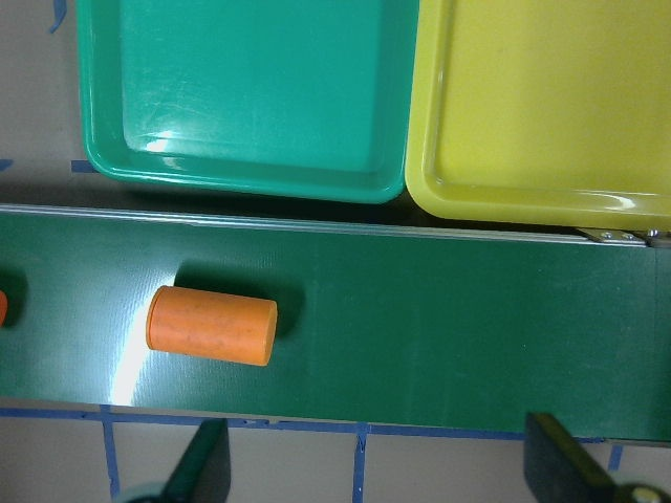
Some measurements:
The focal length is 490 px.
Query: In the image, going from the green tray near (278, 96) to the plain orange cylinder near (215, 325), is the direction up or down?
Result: down
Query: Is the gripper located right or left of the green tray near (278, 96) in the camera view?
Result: right
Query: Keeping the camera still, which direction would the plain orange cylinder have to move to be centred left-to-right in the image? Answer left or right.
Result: right
